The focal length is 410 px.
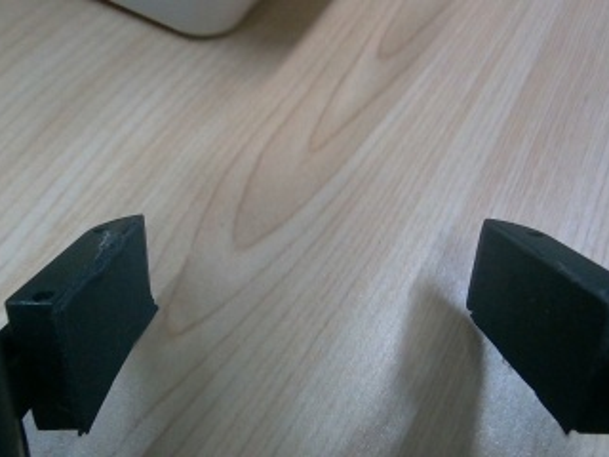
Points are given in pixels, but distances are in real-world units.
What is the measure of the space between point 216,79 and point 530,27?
4.70 inches

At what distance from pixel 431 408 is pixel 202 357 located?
0.176ft

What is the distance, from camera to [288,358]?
9.8cm

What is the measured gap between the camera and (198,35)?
145mm

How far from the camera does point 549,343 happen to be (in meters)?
0.073

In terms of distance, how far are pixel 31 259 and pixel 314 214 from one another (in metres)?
0.077

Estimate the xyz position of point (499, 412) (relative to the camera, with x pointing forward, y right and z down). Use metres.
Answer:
(0.096, 0.044, 0.041)

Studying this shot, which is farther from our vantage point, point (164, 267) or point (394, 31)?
point (394, 31)

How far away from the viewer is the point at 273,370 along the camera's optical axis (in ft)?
0.316

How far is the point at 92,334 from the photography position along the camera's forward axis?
0.223 ft

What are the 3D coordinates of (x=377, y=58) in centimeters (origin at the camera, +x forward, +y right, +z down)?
(14.8, 2.6, -6.0)

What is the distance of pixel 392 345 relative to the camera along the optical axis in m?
0.101

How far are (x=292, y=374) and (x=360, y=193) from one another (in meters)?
0.054

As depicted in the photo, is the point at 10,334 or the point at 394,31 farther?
the point at 394,31

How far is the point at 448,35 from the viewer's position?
0.513 ft

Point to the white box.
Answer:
(185, 14)

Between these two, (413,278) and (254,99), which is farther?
(254,99)

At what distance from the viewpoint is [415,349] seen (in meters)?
0.101
